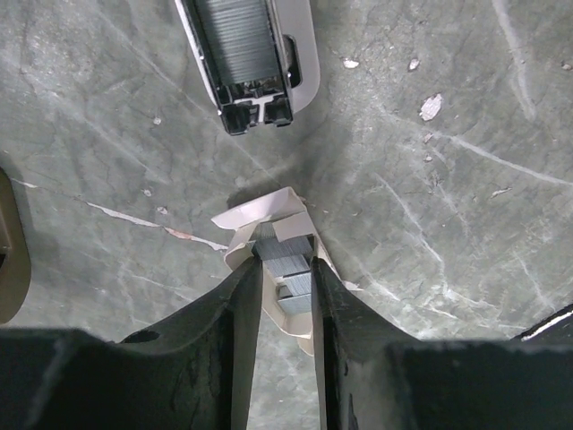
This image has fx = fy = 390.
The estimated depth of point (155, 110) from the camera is 114 mm.
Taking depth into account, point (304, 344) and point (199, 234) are 90 mm apart.
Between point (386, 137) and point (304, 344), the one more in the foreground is point (386, 137).
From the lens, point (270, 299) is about 167 mm away.
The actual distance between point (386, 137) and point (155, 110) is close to 70 mm.
